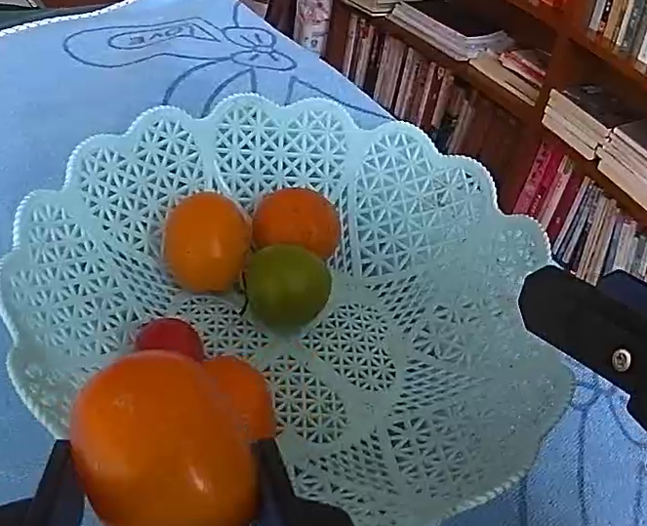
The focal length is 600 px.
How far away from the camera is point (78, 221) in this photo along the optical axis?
23.4cm

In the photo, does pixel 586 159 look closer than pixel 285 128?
No

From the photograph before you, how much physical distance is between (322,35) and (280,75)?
1646 mm

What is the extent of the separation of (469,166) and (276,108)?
3.83 inches

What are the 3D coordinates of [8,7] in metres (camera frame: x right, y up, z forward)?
(-0.564, 0.504, 0.952)

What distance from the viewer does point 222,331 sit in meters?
0.248

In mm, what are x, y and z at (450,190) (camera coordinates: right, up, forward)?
(61, 34, 281)

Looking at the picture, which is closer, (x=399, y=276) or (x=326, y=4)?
(x=399, y=276)

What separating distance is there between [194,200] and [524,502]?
7.36 inches

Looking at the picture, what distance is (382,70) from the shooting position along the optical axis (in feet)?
6.045

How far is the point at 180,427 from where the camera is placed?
0.321 feet

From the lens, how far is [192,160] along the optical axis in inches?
11.01

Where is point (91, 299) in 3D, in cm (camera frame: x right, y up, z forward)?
(-9.2, -1.4, 22.7)

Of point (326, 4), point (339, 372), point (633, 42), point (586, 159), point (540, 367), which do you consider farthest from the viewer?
point (326, 4)

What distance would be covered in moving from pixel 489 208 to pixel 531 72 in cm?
130.3

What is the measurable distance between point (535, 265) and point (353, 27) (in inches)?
69.76

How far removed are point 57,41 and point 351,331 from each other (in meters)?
0.329

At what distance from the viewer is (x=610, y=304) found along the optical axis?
5.55 inches

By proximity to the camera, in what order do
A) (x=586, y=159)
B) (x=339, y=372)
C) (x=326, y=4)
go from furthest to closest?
1. (x=326, y=4)
2. (x=586, y=159)
3. (x=339, y=372)

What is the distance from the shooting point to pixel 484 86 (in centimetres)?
147.8

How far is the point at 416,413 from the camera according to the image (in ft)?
0.767

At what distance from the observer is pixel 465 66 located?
1.520 metres

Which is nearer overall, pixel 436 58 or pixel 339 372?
pixel 339 372
